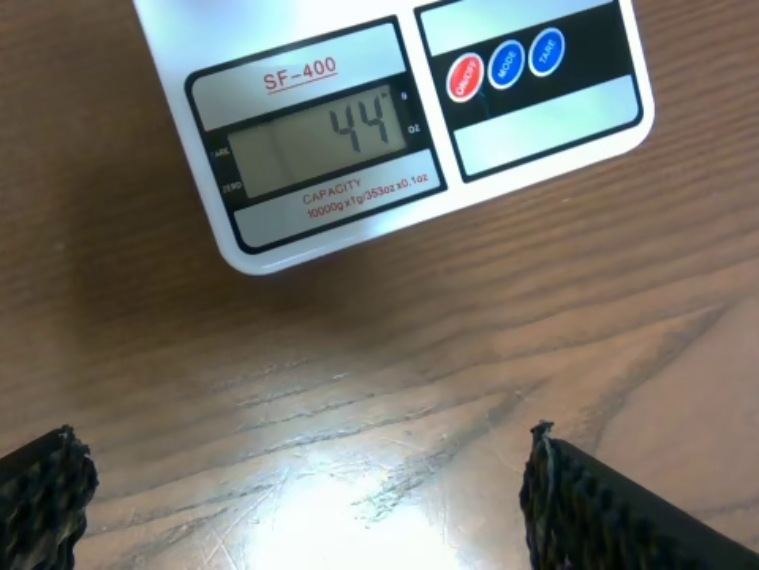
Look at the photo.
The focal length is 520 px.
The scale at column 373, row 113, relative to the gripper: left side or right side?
Right.

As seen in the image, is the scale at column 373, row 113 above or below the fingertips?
Above.

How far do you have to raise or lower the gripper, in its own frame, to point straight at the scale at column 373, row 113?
5.1 cm up.

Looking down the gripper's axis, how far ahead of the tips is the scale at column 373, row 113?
9.1 cm.

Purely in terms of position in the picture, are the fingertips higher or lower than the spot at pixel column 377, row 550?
Higher.

